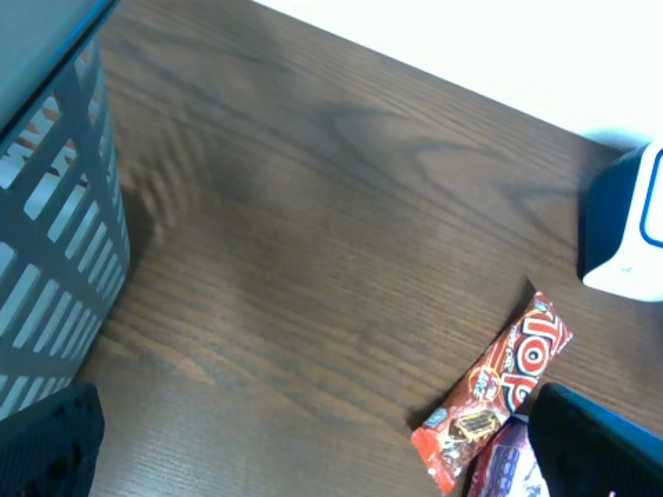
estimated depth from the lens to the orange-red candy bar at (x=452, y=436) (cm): 32.6
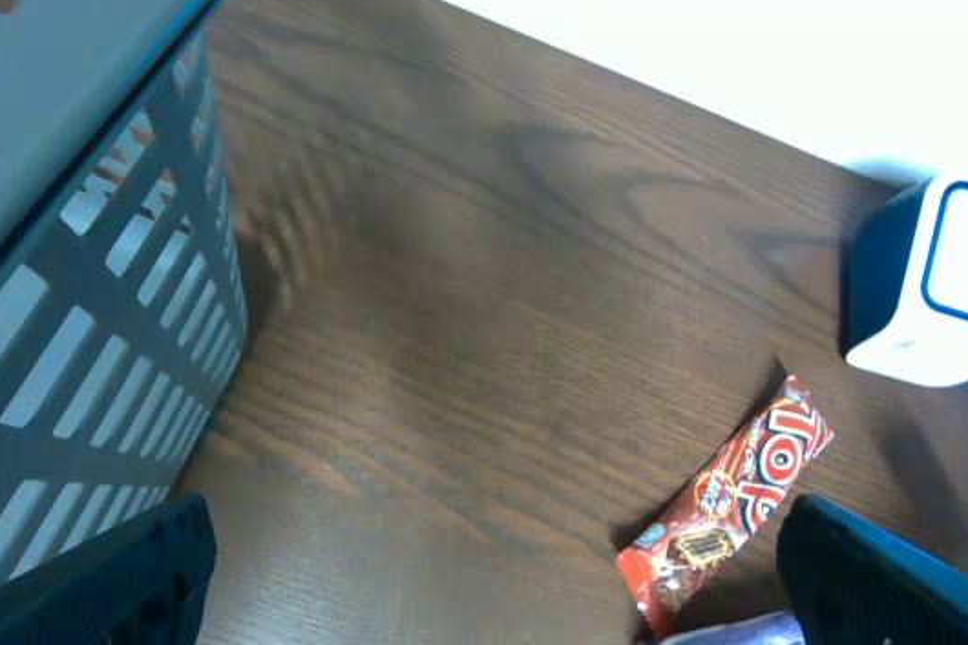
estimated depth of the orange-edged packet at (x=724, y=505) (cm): 34.4
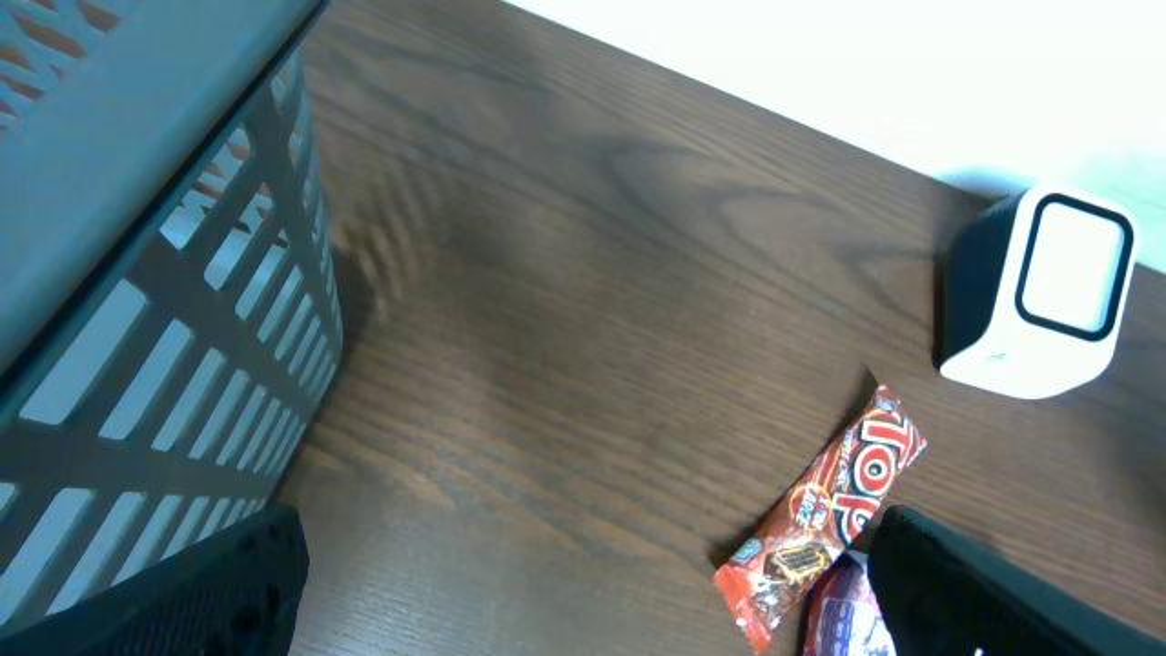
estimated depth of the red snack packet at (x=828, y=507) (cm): 34.7
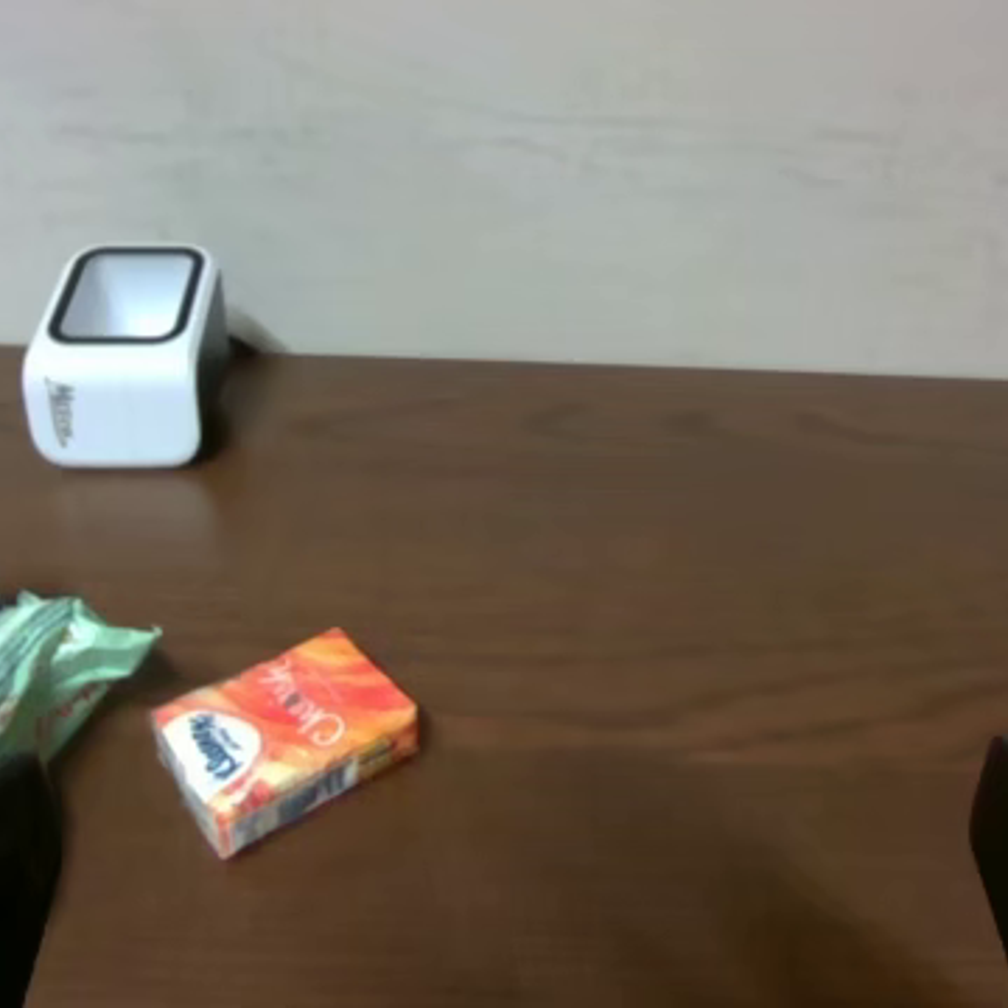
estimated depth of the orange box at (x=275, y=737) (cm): 28.6
